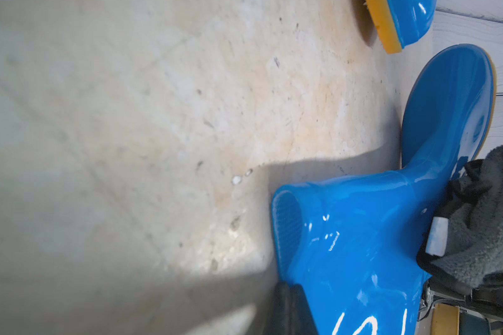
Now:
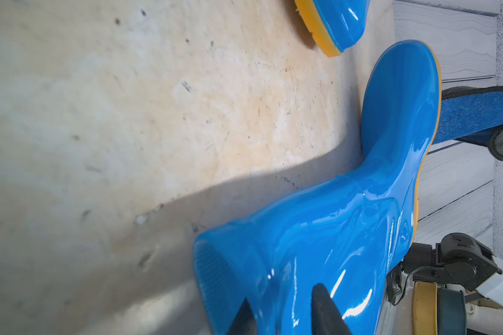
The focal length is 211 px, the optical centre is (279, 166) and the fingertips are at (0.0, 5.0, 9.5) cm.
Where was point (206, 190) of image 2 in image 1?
[283, 165]
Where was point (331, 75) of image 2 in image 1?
[381, 75]
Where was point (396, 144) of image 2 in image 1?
[446, 145]
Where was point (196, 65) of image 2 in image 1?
[284, 43]
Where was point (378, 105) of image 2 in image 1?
[425, 108]
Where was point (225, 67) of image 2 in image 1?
[305, 49]
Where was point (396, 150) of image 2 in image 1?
[445, 152]
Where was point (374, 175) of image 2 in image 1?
[425, 175]
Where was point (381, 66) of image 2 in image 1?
[431, 69]
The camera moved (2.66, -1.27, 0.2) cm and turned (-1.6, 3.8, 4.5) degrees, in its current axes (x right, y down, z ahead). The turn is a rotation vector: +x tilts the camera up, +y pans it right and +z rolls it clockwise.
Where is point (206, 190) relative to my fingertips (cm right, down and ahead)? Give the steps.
Match in image 1: (283, 165)
Lens distortion: small
With the camera's turn undone = (283, 165) rotated by (1.6, -3.8, -4.5) degrees = (269, 159)
Disparity in x = 269 - 206 = 63 px
Pixels from centre = 269 - 279 = -10 px
Depth = (focal length * move right - pixels from centre * move ahead) / disparity = (211 * 2.66 - (-10) * 0.2) / 63 = (561.26 - (-2)) / 63 = 563.26 / 63 = 8.9 cm
Right of the camera = (x - centre x) * depth / focal length = (206 - 279) * 8.9 / 211 = -3.1 cm
Down from the camera = (y - centre y) * depth / focal length = (190 - 166) * 8.9 / 211 = 1.0 cm
Offset = (right, down, depth) - fingertips = (-3.1, 1.0, 8.9) - (0.0, 5.0, 9.5) = (-3.1, -4.0, -0.6) cm
Would closing now pinch that exact spot? no
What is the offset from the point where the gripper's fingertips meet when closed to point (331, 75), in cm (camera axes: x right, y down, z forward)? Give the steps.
Match in image 1: (381, 75)
Lens distortion: small
With the camera's turn undone = (381, 75) rotated by (1.6, -3.8, -4.5) degrees = (358, 64)
Disparity in x = 358 - 331 = 27 px
Pixels from centre = 358 - 279 = 79 px
Depth = (focal length * move right - pixels from centre * move ahead) / disparity = (211 * 2.66 - 79 * 0.2) / 27 = (561.26 - 15.8) / 27 = 545.46 / 27 = 20.2 cm
Right of the camera: about 5.0 cm
Down from the camera: about -8.2 cm
Offset = (right, down, depth) - fingertips = (5.0, -8.2, 20.2) - (0.0, 5.0, 9.5) = (5.0, -13.2, 10.7) cm
Would closing now pinch that exact spot? no
